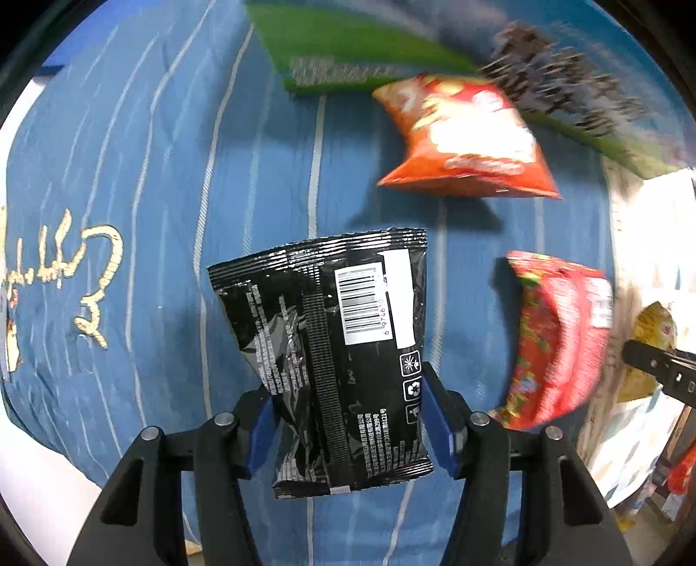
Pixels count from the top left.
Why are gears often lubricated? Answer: Lubrication reduces friction and wear between the gear teeth.
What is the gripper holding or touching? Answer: a black packet
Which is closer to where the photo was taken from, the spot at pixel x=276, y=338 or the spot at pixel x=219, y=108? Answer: the spot at pixel x=276, y=338
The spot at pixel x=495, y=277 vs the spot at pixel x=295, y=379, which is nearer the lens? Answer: the spot at pixel x=295, y=379
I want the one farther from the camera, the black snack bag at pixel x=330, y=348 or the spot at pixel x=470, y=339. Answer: the spot at pixel x=470, y=339
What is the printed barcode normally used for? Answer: scanning to identify a product
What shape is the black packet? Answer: It is roughly rectangular, with crimped ends.
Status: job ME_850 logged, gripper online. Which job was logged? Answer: ME_850
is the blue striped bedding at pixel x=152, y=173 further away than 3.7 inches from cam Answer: yep
